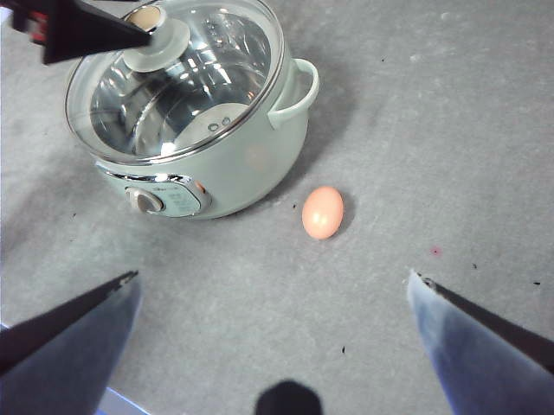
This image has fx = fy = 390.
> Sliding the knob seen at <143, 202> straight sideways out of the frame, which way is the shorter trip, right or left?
left
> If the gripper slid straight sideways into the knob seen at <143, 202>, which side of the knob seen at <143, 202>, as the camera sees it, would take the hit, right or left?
right
